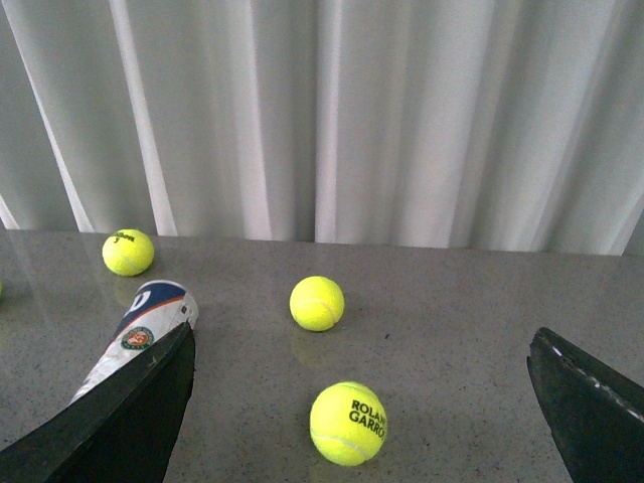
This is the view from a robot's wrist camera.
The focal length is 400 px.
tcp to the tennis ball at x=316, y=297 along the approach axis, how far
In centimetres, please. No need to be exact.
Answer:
~31 cm
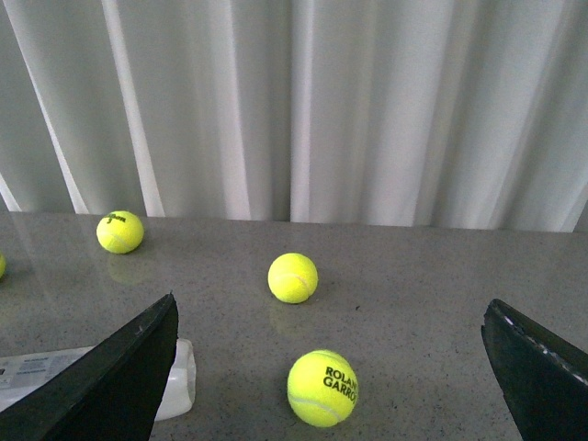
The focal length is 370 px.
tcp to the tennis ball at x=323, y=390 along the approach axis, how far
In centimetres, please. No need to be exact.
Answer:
~13 cm
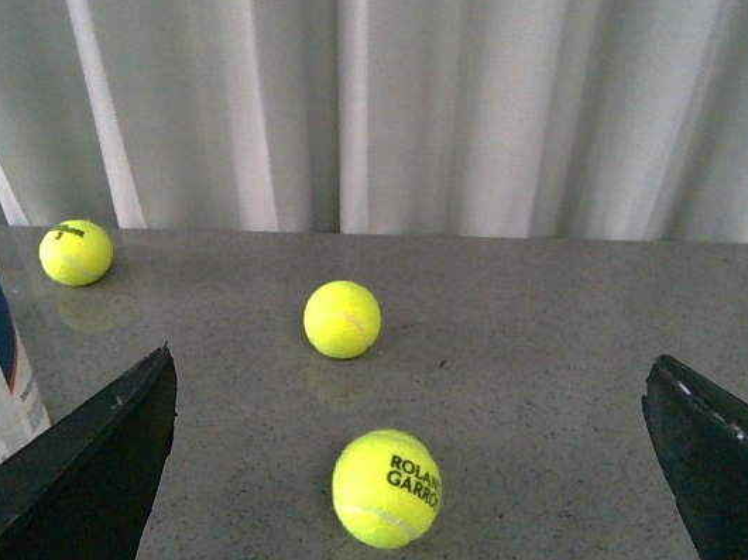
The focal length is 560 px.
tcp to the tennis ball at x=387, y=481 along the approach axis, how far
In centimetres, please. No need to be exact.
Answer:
~14 cm
